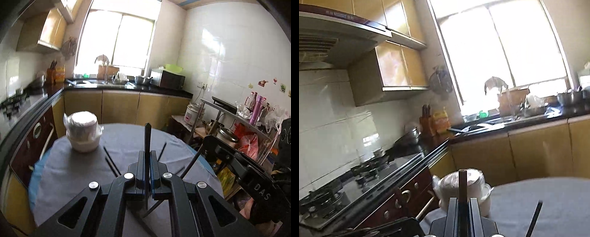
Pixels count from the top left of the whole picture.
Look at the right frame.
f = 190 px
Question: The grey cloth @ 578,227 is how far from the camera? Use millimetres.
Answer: About 331 millimeters.

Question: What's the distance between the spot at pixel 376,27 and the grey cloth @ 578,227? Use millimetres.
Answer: About 1319 millimeters.

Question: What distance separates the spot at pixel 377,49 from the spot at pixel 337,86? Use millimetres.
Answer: About 398 millimeters.

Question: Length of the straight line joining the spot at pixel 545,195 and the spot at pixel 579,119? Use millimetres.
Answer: About 748 millimeters.

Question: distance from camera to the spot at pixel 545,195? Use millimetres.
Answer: About 550 millimeters.

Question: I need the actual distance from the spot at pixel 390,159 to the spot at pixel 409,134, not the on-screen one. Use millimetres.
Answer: About 520 millimeters.

